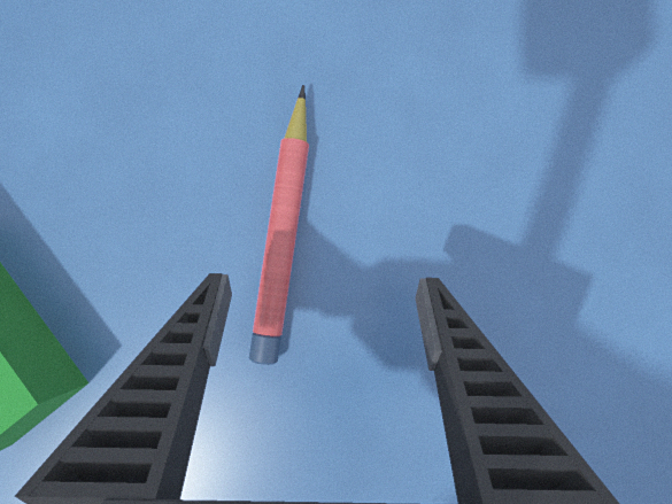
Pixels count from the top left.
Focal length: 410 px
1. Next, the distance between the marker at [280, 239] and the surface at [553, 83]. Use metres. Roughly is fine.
0.14
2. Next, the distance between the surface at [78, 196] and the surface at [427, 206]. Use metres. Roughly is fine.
0.16
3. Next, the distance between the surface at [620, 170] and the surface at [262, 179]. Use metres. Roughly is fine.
0.16
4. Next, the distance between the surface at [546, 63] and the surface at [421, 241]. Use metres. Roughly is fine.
0.10
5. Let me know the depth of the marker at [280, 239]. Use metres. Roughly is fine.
0.17
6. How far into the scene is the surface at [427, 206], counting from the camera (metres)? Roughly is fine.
0.18
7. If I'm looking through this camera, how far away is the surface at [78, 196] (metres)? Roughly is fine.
0.18
